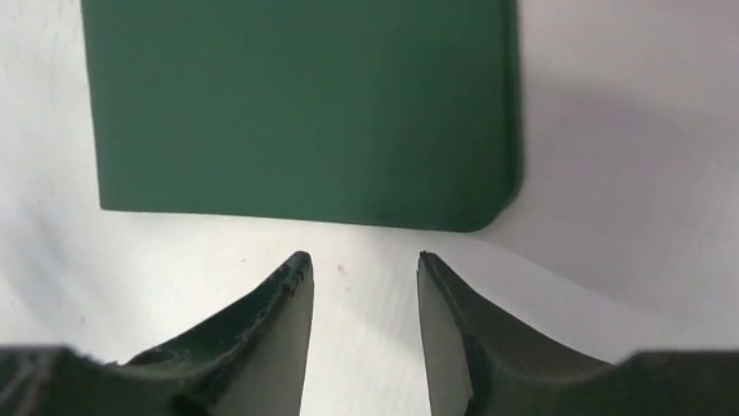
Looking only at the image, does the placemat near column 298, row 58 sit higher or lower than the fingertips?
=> higher
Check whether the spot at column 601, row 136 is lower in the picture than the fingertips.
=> no
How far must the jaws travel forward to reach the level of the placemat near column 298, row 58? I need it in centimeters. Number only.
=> 7.3
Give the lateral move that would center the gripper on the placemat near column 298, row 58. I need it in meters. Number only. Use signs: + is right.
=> -0.025
